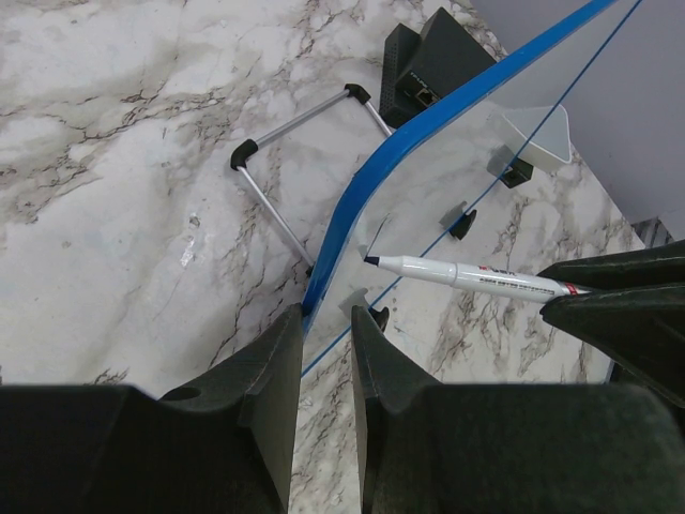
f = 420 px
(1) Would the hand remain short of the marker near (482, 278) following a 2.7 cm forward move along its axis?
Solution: no
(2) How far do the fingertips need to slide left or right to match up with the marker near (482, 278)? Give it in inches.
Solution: 2.3 in to the right, more or less.
